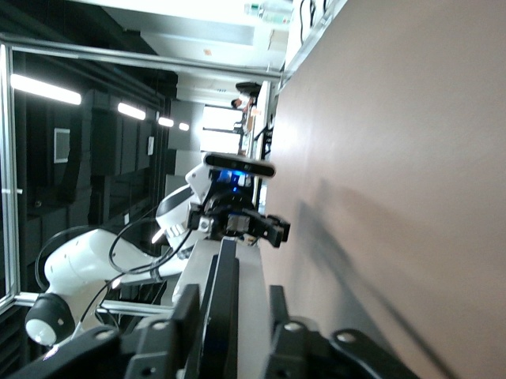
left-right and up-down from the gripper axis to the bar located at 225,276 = left: 4 mm, up: 17 mm
